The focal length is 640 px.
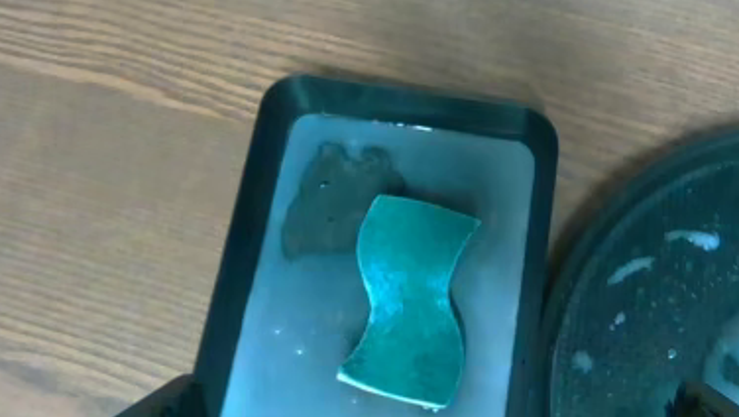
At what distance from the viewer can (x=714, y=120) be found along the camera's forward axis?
0.413 meters

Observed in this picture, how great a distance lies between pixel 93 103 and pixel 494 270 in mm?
301

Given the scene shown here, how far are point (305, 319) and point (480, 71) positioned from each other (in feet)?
0.672

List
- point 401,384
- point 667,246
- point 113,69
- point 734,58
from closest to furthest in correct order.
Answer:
point 401,384
point 667,246
point 734,58
point 113,69

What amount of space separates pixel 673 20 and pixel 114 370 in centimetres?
44.3

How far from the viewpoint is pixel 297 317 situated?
1.333ft

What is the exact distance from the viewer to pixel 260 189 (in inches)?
16.71

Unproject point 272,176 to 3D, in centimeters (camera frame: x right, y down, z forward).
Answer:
(-6.3, -2.2, 43.0)

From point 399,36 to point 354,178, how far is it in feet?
0.364

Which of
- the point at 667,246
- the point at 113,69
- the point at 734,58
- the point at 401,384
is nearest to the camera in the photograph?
the point at 401,384

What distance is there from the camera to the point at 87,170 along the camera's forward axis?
452mm

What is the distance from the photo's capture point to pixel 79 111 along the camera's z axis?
0.464 metres

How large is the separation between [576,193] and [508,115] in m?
0.069

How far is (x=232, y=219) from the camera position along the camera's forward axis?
15.33 inches

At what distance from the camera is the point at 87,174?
0.451 metres

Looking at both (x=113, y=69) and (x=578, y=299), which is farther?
(x=113, y=69)

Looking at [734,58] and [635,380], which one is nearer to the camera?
[635,380]

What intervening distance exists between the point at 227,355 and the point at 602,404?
0.228 m

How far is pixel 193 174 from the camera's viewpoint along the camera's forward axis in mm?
443

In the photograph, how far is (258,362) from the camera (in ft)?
1.317

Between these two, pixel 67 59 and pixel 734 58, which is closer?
pixel 734 58

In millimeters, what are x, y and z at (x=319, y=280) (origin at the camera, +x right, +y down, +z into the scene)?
(-30, 45, 411)

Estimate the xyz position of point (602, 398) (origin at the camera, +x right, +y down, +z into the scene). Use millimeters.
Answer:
(140, 114, 374)
